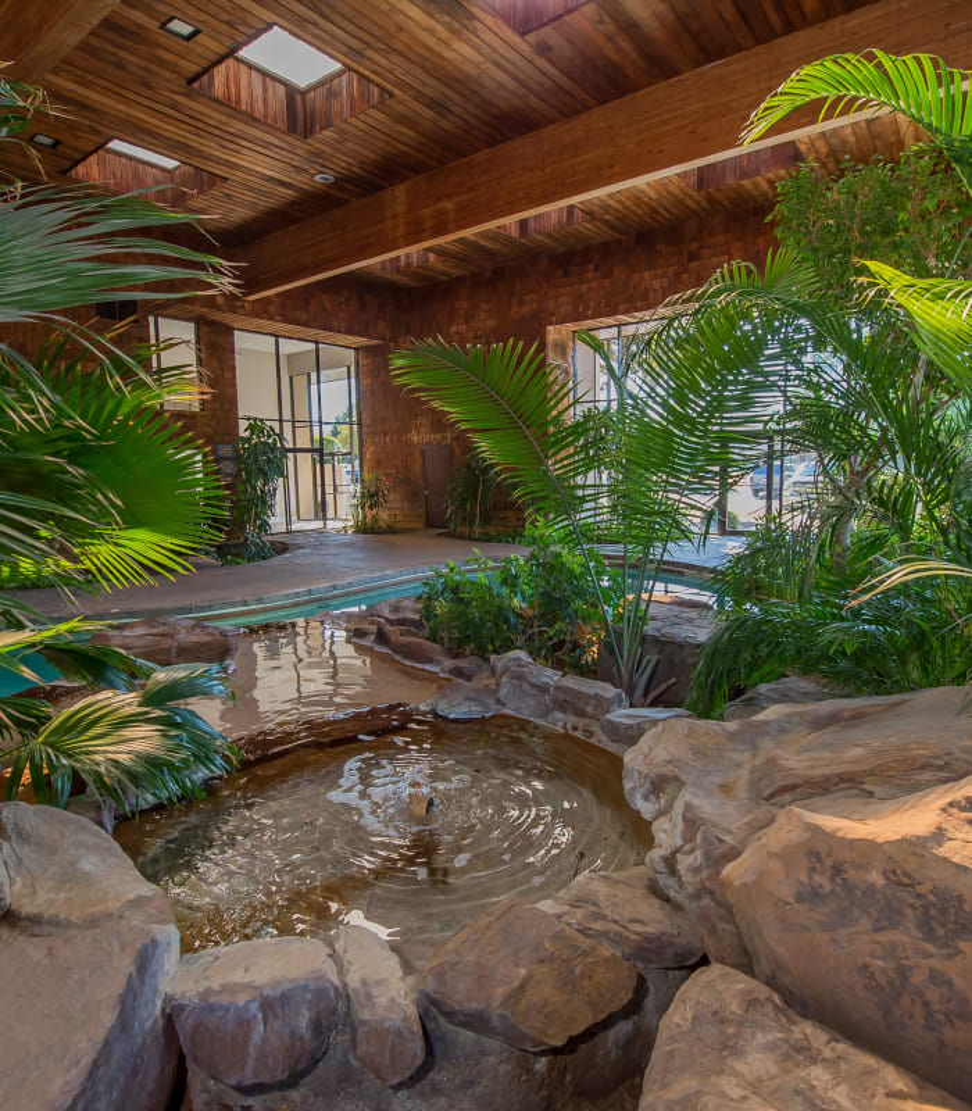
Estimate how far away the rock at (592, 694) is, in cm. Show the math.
Edge pixels: (551, 690), (623, 706)
Physical size ~ 36.8 cm
Size in pixels = sqrt((623 - 551)**2 + (706 - 690)**2) = 74 px
Focal length ~ 720 px
Distance from the camera = focal length * physical size / size in pixels = 720 * 36.8 / 74 = 358.1 cm
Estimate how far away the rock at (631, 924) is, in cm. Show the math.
Edge pixels: (575, 878), (704, 955)
Physical size ~ 36.0 cm
Size in pixels = sqrt((704 - 575)**2 + (955 - 878)**2) = 150 px
Distance from the camera = focal length * physical size / size in pixels = 720 * 36.0 / 150 = 172.8 cm
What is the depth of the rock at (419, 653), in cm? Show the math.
Edge pixels: (391, 643), (445, 661)
Physical size ~ 38.6 cm
Size in pixels = sqrt((445 - 391)**2 + (661 - 643)**2) = 57 px
Distance from the camera = focal length * physical size / size in pixels = 720 * 38.6 / 57 = 487.6 cm
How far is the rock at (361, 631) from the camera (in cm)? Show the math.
Edge pixels: (344, 627), (379, 627)
Physical size ~ 27.1 cm
Size in pixels = 379 - 344 = 35 px
Distance from the camera = focal length * physical size / size in pixels = 720 * 27.1 / 35 = 557.5 cm
